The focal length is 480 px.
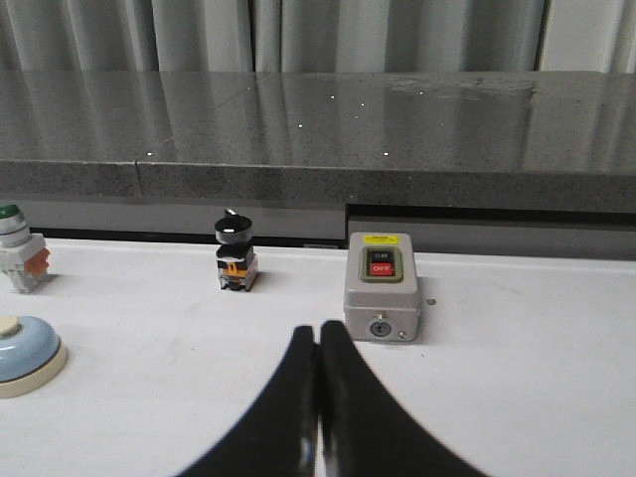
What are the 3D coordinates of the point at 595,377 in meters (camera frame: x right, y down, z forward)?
(0.191, 0.104, 0.343)

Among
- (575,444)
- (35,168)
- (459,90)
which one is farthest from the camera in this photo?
(459,90)

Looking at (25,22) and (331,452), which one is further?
(25,22)

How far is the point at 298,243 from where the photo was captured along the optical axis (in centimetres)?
53.3

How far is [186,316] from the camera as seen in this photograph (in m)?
0.422

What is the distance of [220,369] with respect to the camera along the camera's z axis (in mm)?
363

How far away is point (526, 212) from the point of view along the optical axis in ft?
1.574

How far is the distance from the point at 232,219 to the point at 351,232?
0.136 metres

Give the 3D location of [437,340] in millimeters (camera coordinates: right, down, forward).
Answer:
(91, 88, 382)

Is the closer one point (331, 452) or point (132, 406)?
point (331, 452)

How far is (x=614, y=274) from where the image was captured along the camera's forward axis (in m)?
0.461

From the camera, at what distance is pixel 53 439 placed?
31.0 centimetres

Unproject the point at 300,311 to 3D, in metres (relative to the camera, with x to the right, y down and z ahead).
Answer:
(-0.019, 0.073, 0.423)

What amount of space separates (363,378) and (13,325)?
13.96 inches

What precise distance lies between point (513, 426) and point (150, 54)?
1019mm

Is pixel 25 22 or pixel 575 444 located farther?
pixel 25 22

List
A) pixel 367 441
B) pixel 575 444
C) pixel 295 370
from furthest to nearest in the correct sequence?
1. pixel 575 444
2. pixel 295 370
3. pixel 367 441

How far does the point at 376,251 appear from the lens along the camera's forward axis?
16.13 inches

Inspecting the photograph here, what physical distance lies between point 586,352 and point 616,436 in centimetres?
7.8

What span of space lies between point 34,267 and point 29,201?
135mm

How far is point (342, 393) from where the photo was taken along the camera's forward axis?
82 mm

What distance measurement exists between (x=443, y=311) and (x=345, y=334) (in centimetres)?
33.0

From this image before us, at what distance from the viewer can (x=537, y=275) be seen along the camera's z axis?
0.463 metres
